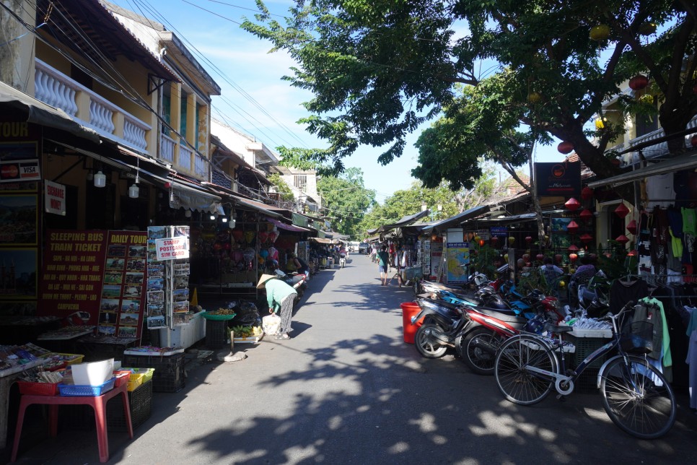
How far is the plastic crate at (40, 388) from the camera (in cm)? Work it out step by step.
Edge pixels: (18, 387), (58, 390)
Physical span ≈ 34.4 cm
Span in the image = √((58 − 18)² + (390 − 387)²) = 40 px
Focal length ≈ 440 px
Depth = focal length × physical span / span in the image = 440 × 34.4 / 40 = 378.4 cm
